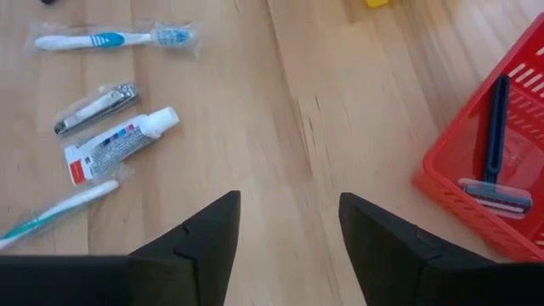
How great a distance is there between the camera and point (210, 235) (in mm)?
69

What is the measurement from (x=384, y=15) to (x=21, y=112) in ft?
1.154

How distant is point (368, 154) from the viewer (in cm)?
22.6

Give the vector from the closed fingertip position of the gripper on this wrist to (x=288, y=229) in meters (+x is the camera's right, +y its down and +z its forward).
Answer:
(0.004, 0.039, 0.103)

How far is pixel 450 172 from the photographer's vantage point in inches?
8.43

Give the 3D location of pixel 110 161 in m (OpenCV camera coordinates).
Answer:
(-0.130, 0.006, 0.225)

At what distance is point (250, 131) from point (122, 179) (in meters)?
0.114

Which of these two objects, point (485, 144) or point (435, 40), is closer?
point (485, 144)

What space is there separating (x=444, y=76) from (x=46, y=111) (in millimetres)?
361

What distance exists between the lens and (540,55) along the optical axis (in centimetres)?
20.6

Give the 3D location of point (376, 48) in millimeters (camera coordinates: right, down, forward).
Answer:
(98, -98, 253)

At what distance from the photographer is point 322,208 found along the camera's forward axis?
0.706ft

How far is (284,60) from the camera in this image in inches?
10.01

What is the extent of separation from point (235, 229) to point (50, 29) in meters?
0.320

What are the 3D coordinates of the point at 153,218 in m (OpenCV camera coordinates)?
(-0.093, 0.051, 0.219)

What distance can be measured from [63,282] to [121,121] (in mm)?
240

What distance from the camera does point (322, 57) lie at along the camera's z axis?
0.831 ft

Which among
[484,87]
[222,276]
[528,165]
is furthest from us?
[528,165]

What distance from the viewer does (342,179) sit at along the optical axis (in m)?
0.221

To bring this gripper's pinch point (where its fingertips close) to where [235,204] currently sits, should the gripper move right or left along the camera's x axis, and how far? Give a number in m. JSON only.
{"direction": "left", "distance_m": 0.022}

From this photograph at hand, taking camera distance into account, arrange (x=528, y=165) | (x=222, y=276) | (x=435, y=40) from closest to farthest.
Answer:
(x=222, y=276), (x=528, y=165), (x=435, y=40)

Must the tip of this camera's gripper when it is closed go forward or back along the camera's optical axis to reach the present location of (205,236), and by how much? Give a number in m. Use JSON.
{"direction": "back", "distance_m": 0.042}

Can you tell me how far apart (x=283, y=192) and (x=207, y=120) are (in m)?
0.091

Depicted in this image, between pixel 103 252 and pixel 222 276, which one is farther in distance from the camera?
pixel 103 252

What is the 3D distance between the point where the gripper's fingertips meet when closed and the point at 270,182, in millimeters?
115

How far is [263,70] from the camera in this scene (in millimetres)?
252

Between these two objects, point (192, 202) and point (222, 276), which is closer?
point (222, 276)
